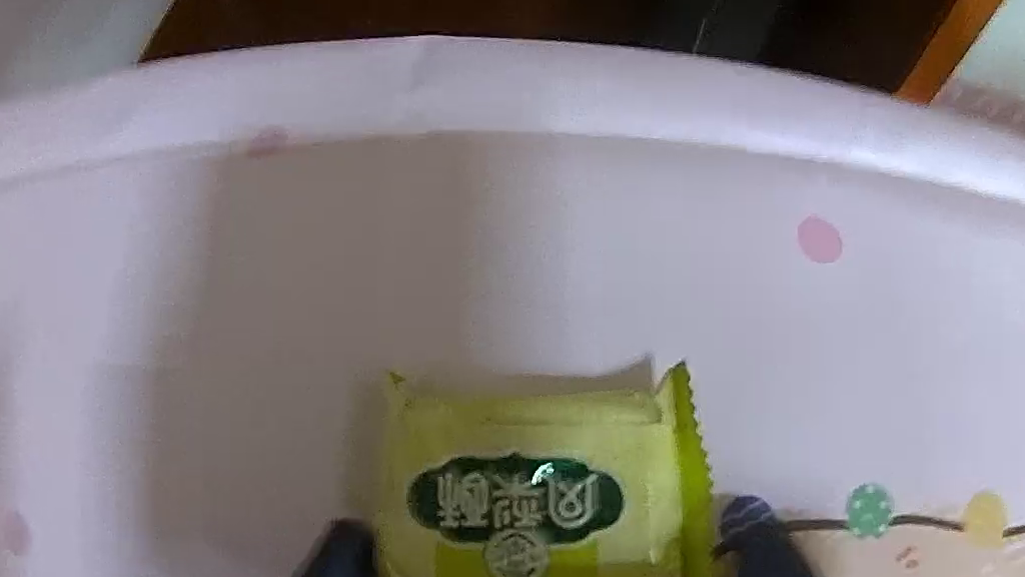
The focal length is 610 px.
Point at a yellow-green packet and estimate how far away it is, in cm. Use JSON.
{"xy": [546, 491], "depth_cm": 11.0}
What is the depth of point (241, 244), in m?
0.14
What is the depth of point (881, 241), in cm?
14.0
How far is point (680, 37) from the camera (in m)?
0.80
